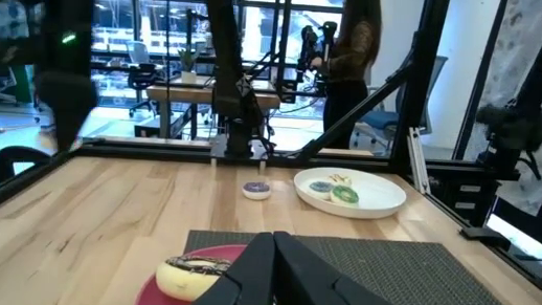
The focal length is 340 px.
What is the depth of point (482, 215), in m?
0.816
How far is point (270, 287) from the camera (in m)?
0.070
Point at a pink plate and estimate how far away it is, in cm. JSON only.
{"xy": [154, 301], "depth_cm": 31.1}
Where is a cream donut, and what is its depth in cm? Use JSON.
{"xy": [186, 275], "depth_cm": 29.3}
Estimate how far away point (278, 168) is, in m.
0.761
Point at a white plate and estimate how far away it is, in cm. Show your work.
Pixel: (382, 196)
Endpoints: (294, 182), (402, 204)
Size in pixels = √((402 - 294)² + (204 - 182)²) = 110 px
Physical size ≈ 18.6 cm
Distance from the camera = focal length × physical size / size in pixels = 340 × 18.6 / 110 = 57.5 cm
